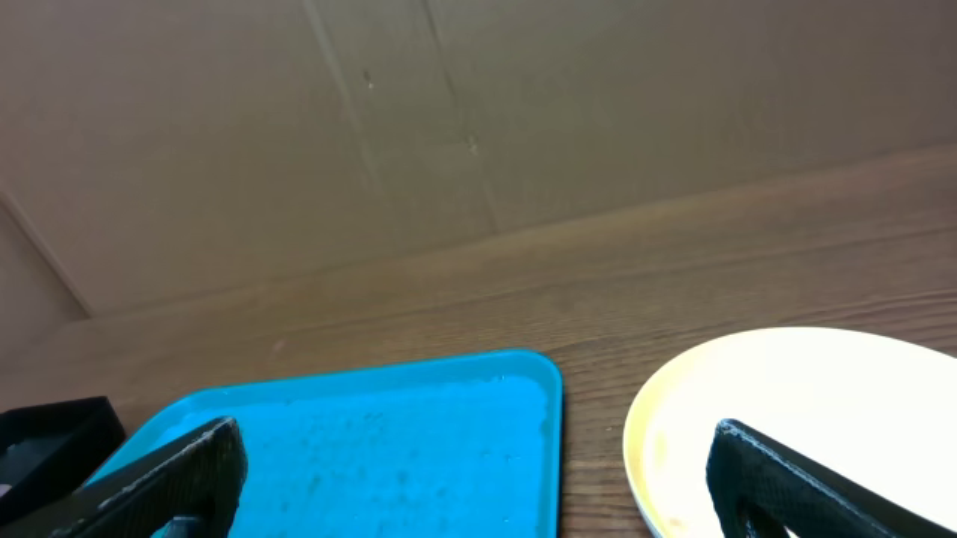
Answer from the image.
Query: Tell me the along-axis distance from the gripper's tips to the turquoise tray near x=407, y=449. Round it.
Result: 19cm
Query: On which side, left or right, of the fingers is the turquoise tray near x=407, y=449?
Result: Left
